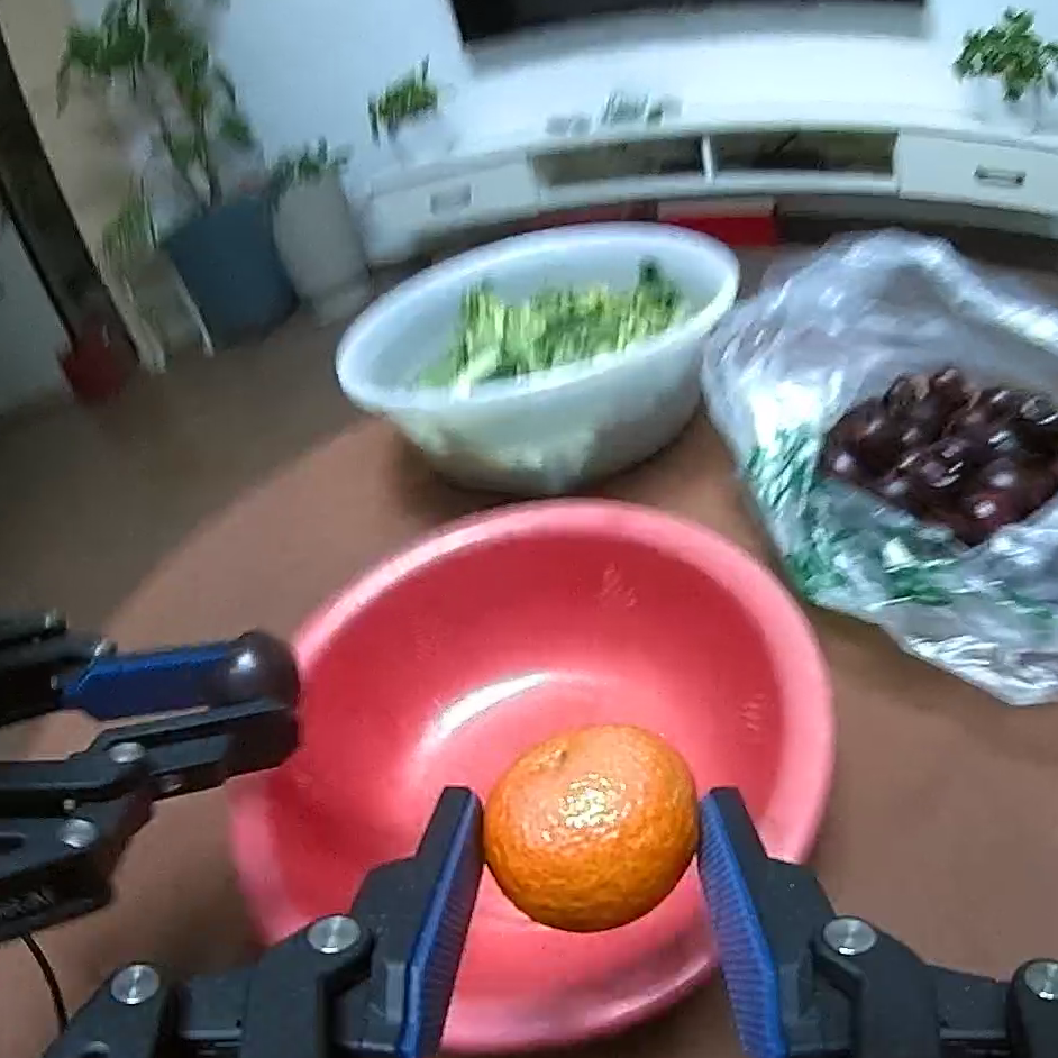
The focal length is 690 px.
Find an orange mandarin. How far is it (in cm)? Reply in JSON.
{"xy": [592, 826], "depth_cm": 11.1}
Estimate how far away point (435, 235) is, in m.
2.011
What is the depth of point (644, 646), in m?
0.261
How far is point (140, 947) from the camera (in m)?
0.229
